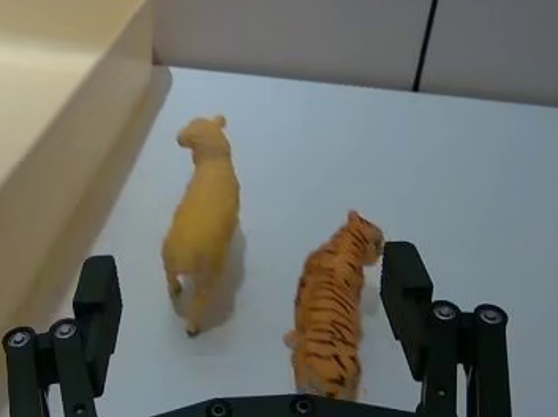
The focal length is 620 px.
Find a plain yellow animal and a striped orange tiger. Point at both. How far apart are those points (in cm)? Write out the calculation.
Plain yellow animal: at (201, 225), depth ~ 25.8 cm
Striped orange tiger: at (332, 300), depth ~ 23.1 cm
Offset in the image plane ~ 5.6 cm
Depth offset = 25.8 - 23.1 = 2.7 cm
Total distance = sqrt(offset in the image plane**2 + depth offset**2) = sqrt(5.6**2 + 2.7**2) = 6.2 cm
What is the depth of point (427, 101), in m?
0.45
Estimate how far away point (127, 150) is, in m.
0.39
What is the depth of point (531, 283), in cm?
30.8
